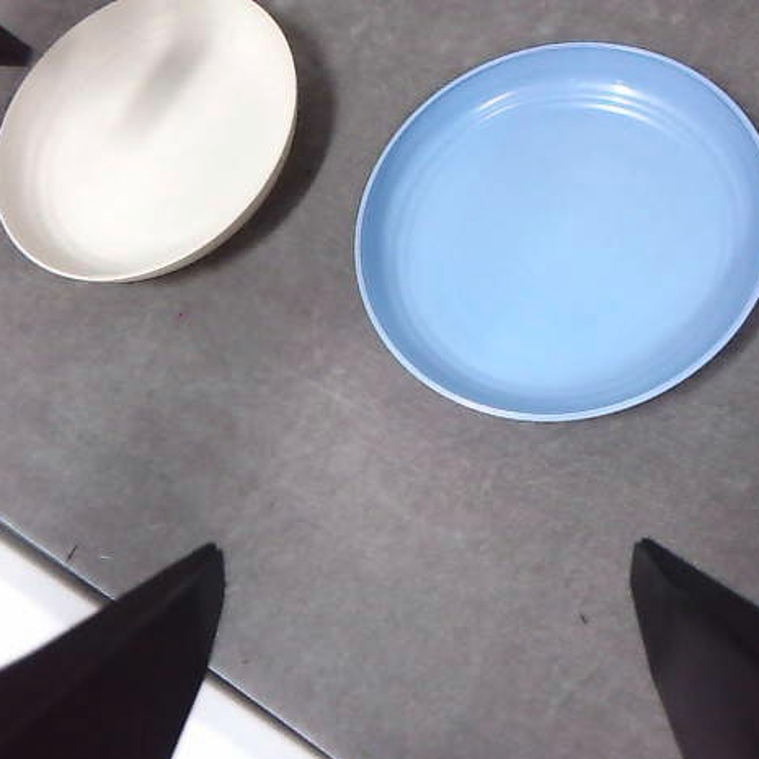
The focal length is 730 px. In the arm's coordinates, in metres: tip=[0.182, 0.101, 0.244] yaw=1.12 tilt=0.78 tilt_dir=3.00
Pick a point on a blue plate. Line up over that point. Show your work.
Blue plate: at (568, 216)
Going straight down, the gripper lands at: (570, 631)
Offset right in the picture ≈ 0.014 m
Offset up in the picture ≈ 0.202 m
Picture right, in the arm's axes = (cos(yaw), sin(yaw)) = (cos(1.12), sin(1.12)) = (0.436, 0.900)
Picture up, in the arm's axes = (-sin(yaw), cos(yaw)) = (-0.900, 0.436)
Move = offset right × picture right + offset up × picture up = 0.014 × (0.436, 0.900) + 0.202 × (-0.900, 0.436) = (-0.176, 0.101) m
Goal = tip + move = (0.182, 0.101) + (-0.176, 0.101) = (0.006, 0.202) m
Length of the move = √((-0.176)² + 0.101²) = 0.203 m
Lined up already (within 0.02 m)? 0.203 ≥ 0.02, so no
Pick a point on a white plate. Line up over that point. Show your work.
White plate: at (144, 139)
Going straight down, the gripper lands at: (570, 631)
Offset right in the picture ≈ -0.238 m
Offset up in the picture ≈ 0.290 m
Picture right, in the arm's axes = (cos(yaw), sin(yaw)) = (cos(1.12), sin(1.12)) = (0.436, 0.900)
Picture up, in the arm's axes = (-sin(yaw), cos(yaw)) = (-0.900, 0.436)
Move = offset right × picture right + offset up × picture up = -0.238 × (0.436, 0.900) + 0.290 × (-0.900, 0.436) = (-0.365, -0.088) m
Goal = tip + move = (0.182, 0.101) + (-0.365, -0.088) = (-0.183, 0.013) m
Length of the move = √((-0.365)² + (-0.088)²) = 0.375 m
Lined up already (within 0.02 m)? 0.375 ≥ 0.02, so no
